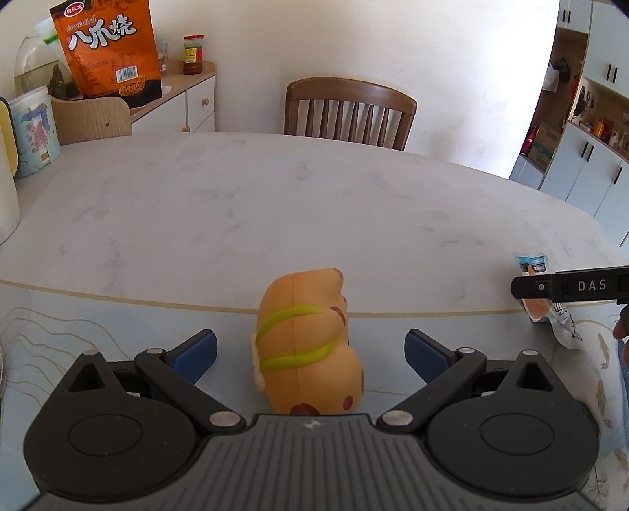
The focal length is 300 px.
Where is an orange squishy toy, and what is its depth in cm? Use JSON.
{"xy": [307, 346], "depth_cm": 11.7}
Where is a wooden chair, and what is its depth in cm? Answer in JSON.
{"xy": [352, 89], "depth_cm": 83.2}
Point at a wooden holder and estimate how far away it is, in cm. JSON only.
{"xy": [91, 116], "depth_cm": 34.4}
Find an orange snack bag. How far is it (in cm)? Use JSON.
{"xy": [106, 51], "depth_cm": 30.4}
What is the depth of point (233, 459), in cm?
4.4
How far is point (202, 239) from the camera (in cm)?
22.2
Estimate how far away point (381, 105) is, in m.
0.88
